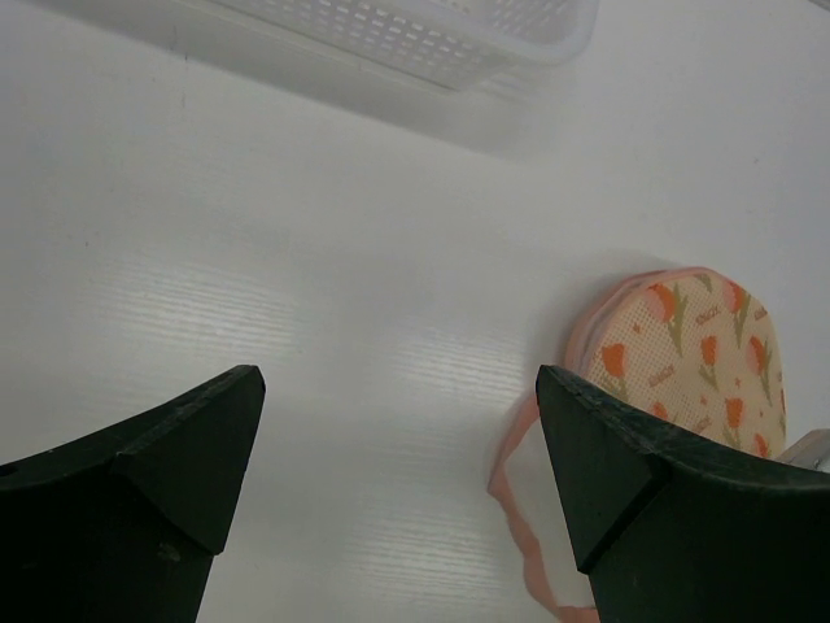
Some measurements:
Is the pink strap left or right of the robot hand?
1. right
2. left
1.

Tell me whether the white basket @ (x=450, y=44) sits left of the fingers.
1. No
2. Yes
1.

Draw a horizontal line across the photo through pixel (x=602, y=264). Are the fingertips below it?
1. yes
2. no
1.

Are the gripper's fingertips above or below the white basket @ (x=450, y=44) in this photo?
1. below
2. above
1.

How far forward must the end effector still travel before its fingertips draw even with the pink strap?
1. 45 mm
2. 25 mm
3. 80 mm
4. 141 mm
1.

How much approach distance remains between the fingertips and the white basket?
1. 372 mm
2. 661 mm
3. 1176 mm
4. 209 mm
4.

